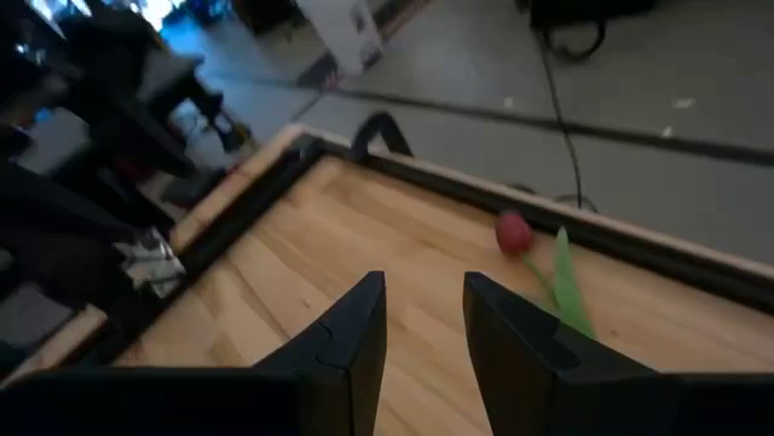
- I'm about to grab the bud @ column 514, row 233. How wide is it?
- 0.034 meters
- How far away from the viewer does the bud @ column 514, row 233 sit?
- 0.381 meters
